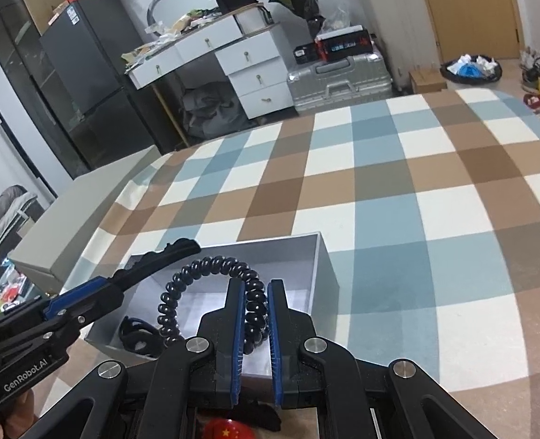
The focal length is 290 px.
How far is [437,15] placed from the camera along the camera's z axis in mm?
1282

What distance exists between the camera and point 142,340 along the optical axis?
197 millimetres

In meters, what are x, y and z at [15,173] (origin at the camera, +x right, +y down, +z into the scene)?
(-2.771, -0.488, 2.212)

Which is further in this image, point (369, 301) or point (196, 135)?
point (196, 135)

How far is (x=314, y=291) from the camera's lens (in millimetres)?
154

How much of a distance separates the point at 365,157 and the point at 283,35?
1.550 meters

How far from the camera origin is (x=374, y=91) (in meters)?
1.163

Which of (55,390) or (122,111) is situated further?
(122,111)

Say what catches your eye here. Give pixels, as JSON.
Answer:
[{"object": "box", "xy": [325, 268]}, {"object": "black spiral hair tie", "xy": [211, 286]}]

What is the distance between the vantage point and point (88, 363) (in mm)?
248

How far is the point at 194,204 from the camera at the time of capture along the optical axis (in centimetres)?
41.6

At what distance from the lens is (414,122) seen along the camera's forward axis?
1.158 ft

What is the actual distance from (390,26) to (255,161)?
4.010 ft

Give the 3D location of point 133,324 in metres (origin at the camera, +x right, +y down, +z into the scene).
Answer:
(-0.112, 0.088, 0.208)

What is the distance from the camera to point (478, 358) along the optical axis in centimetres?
13.3

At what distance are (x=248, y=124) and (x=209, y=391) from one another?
5.889 feet

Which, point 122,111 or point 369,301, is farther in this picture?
point 122,111

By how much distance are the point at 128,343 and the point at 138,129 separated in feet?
6.408
